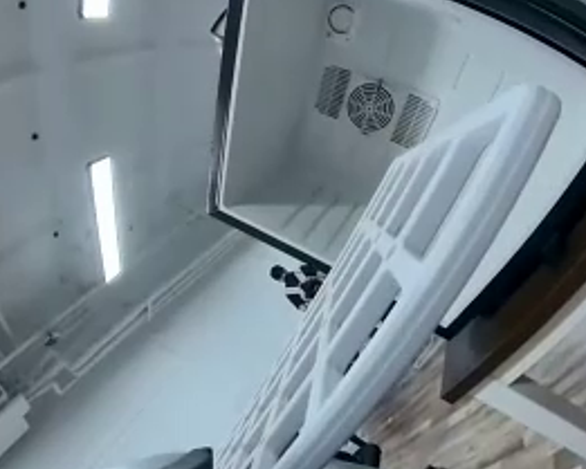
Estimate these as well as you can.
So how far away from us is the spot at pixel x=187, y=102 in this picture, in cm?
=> 408.0 cm.
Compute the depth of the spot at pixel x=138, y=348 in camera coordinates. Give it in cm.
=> 347.5 cm.
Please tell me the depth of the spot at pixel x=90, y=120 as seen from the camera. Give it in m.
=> 2.848 m.
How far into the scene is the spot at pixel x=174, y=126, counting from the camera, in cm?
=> 404.6 cm.
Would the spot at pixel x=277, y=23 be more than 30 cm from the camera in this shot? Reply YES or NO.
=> YES.
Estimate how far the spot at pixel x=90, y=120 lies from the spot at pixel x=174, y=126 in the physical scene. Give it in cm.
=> 128.9 cm.
